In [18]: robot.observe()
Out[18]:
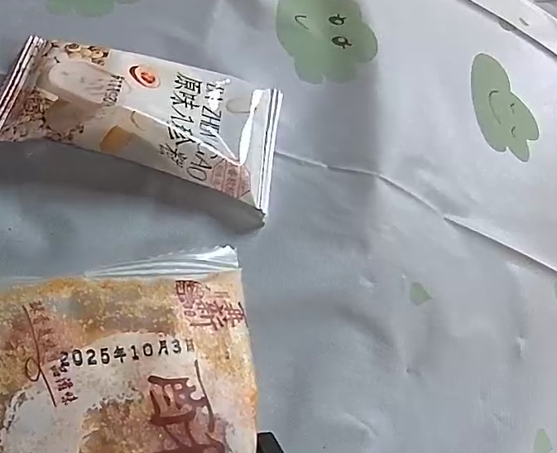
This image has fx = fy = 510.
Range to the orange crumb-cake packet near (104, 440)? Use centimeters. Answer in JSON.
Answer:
{"result_cm": 8.9}
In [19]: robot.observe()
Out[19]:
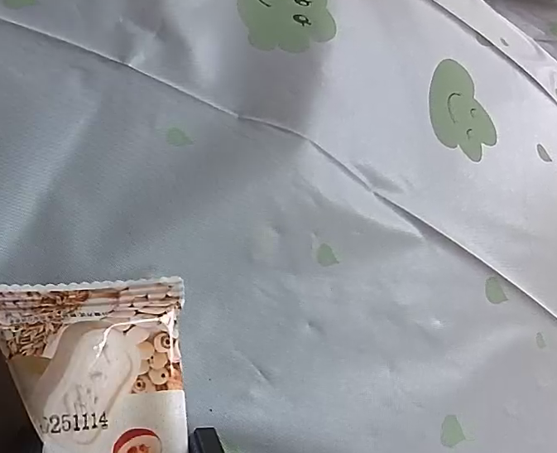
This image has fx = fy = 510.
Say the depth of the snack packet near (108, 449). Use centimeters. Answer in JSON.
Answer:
{"result_cm": 9.9}
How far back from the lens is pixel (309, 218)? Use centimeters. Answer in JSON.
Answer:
{"result_cm": 16.9}
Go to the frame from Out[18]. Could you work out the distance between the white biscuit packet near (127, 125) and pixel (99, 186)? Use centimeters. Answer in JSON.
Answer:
{"result_cm": 1.9}
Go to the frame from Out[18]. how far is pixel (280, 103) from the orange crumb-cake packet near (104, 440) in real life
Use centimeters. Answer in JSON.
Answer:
{"result_cm": 12.9}
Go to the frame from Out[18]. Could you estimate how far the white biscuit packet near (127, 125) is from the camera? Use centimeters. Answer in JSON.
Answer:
{"result_cm": 13.7}
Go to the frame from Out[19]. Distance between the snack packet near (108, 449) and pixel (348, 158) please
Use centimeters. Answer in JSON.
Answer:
{"result_cm": 13.3}
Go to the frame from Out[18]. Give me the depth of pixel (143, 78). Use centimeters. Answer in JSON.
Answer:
{"result_cm": 14.9}
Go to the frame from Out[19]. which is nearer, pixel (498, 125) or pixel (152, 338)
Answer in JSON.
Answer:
{"result": "pixel (152, 338)"}
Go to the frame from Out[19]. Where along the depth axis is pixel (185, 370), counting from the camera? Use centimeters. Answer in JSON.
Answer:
{"result_cm": 12.9}
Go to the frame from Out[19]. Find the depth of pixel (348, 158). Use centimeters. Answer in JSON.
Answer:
{"result_cm": 18.9}
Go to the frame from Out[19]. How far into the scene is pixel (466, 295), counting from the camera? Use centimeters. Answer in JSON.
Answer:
{"result_cm": 19.0}
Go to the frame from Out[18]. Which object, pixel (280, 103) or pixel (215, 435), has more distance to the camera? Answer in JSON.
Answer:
{"result": "pixel (280, 103)"}
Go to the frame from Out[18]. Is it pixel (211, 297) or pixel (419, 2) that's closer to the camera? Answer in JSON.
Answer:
{"result": "pixel (211, 297)"}
